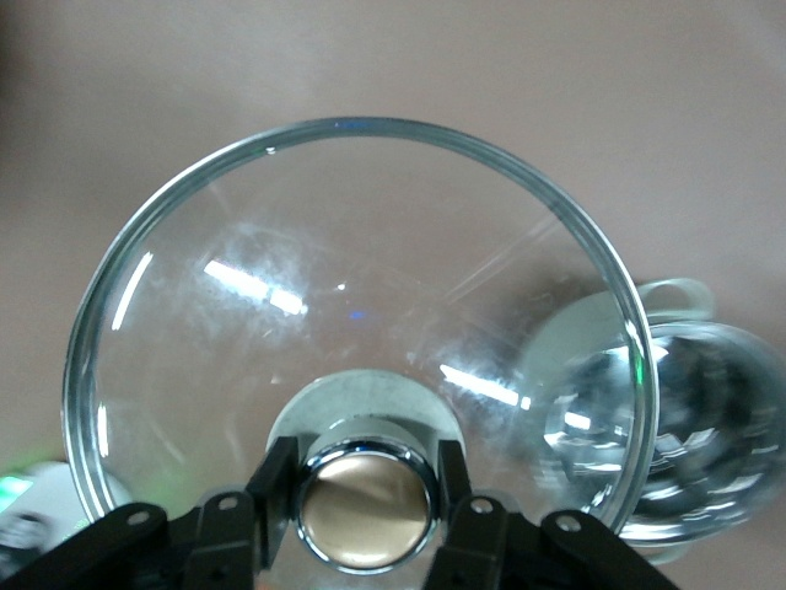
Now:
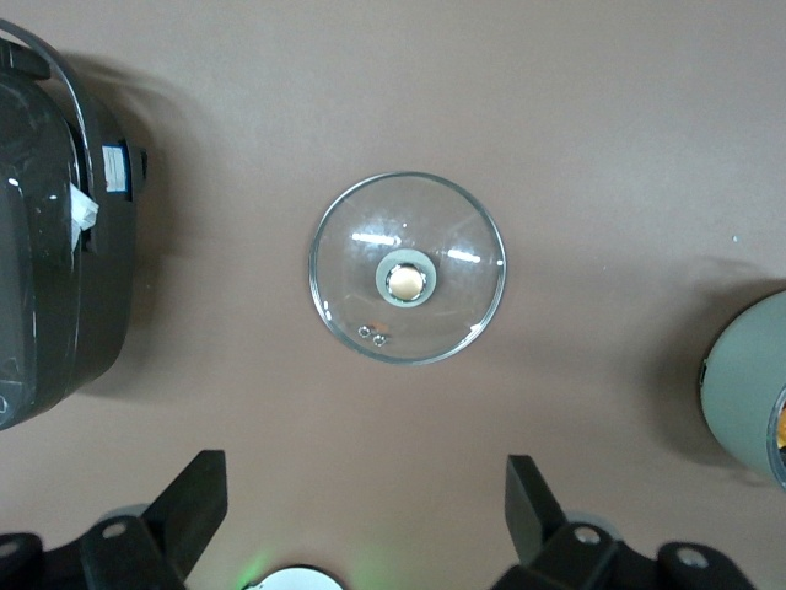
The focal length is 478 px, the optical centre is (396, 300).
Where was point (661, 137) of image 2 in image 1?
[529, 85]
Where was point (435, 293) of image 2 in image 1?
hidden
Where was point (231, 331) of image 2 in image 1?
[41, 193]
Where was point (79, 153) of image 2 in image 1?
out of view
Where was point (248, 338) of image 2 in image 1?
[59, 206]
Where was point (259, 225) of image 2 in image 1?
[84, 82]
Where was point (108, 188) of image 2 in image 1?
out of view
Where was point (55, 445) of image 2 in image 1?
out of view
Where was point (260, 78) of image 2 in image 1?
out of view
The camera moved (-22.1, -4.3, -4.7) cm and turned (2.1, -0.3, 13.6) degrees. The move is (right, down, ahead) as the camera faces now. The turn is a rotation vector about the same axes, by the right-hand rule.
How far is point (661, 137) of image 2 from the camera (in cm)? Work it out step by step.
Same point in image 1: (529, 85)
Lens distortion: small
With the camera's turn undone = (529, 85) rotated by (-2.1, 0.3, -13.6) degrees = (478, 80)
Shift in x = 478 − 661 = -183 px
Pixels from centre = 478 − 396 = 82 px
Depth = (focal length × move right − pixels from centre × move ahead) / shift = (478 × (-22.1) − 82 × (-4.7)) / (-183) = (-10563.8 − (-385.4)) / (-183) = -10178.4 / (-183) = 55.6 cm
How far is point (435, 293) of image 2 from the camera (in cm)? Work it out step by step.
Same point in image 1: hidden, so can't triangulate
Depth ≈ 59.3 cm
